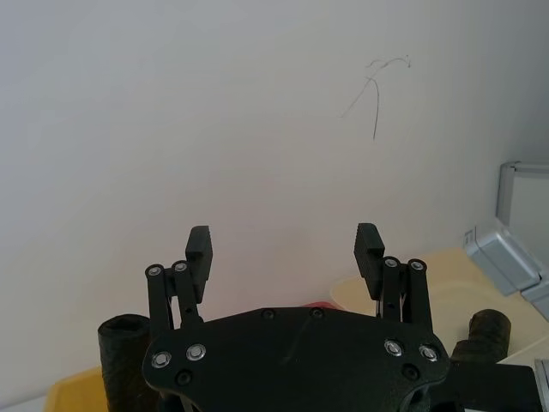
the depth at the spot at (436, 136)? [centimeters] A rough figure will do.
68 cm
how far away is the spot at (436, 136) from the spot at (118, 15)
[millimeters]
591 mm
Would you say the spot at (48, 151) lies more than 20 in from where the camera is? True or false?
false
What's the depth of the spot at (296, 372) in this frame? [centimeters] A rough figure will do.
11 cm
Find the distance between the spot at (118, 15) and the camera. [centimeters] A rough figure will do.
38 cm
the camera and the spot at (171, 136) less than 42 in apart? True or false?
true
